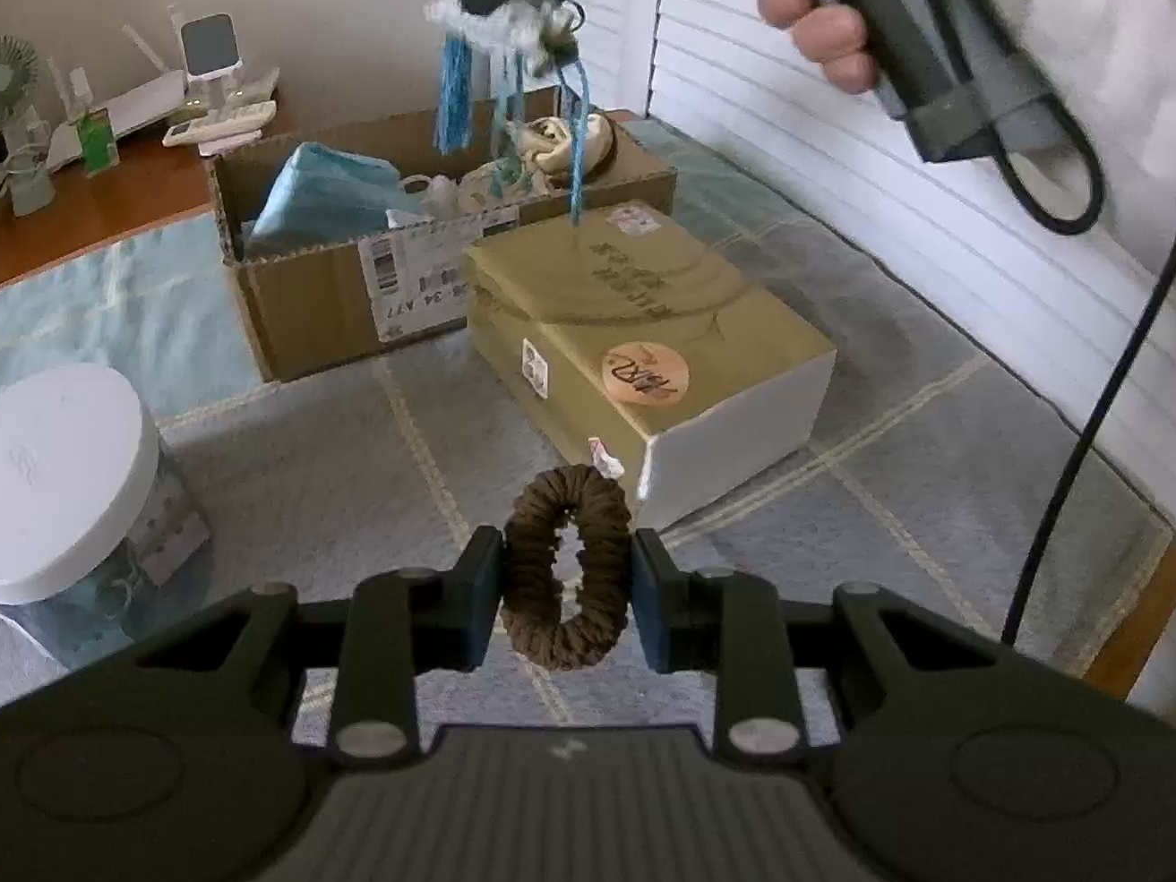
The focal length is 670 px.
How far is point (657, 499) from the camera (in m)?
0.229
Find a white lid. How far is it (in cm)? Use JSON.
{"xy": [52, 491], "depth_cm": 16.3}
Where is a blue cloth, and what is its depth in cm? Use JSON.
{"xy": [325, 191], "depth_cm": 27.6}
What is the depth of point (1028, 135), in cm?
12.4
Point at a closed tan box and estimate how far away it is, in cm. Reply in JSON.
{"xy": [648, 338], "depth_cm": 23.5}
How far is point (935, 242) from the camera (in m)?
0.368
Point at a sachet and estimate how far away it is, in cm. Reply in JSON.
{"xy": [500, 21], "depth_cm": 23.9}
